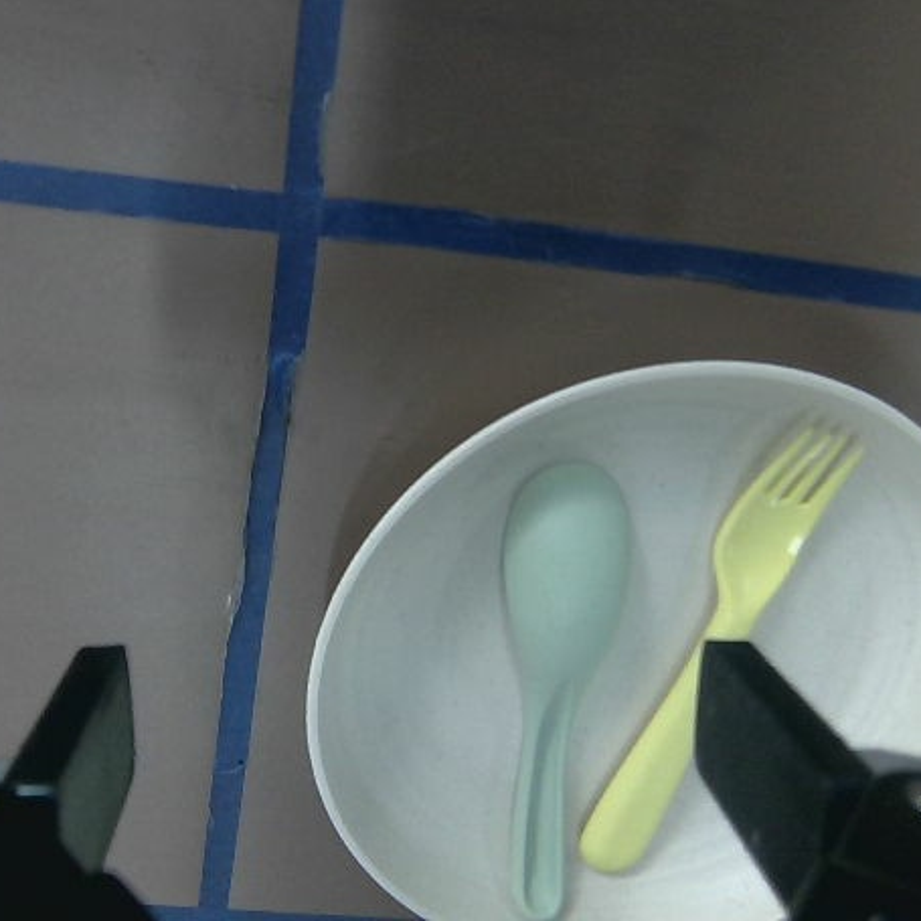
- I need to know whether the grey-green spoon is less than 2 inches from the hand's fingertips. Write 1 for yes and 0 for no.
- 0
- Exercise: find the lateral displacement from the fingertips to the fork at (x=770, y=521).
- Right by 4.1 inches
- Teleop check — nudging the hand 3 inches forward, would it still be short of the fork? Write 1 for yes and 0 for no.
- 1
